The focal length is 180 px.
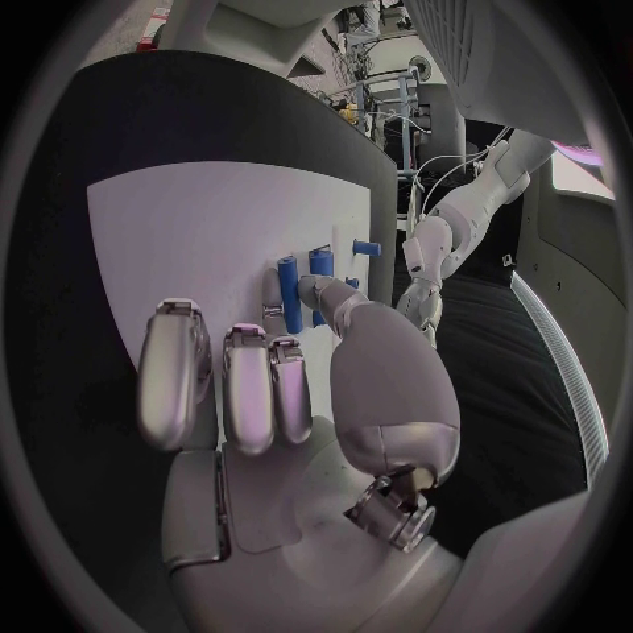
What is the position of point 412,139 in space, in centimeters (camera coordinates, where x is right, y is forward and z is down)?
(79.3, 101.2, -112.8)

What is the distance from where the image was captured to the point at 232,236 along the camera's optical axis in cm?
11.4

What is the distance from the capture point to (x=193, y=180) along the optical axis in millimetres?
82

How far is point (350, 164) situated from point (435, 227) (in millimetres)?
194

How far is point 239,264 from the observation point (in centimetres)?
12.3

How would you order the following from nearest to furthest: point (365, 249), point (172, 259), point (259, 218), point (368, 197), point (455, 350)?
point (172, 259), point (259, 218), point (365, 249), point (368, 197), point (455, 350)

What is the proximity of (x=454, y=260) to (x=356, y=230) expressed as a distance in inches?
8.64

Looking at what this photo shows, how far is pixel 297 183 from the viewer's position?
155 mm

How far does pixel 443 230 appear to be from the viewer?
0.894 ft

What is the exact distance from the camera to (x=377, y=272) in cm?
44.8

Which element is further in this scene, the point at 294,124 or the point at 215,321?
the point at 294,124

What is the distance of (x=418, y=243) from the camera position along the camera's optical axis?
0.302 metres

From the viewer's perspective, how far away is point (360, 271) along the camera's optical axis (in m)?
0.324

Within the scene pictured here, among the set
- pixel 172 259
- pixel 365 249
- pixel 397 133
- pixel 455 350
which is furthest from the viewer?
pixel 397 133

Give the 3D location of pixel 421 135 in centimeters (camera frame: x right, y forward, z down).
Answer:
(86.2, 96.8, -114.8)

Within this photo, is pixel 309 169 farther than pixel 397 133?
No

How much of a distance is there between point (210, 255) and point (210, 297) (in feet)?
0.075

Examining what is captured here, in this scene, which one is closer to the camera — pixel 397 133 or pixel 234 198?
pixel 234 198

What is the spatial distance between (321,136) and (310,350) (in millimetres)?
215

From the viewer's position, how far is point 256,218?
0.127 m

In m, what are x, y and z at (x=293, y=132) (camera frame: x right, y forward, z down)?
(-0.019, 0.139, -0.145)

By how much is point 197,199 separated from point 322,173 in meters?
0.151
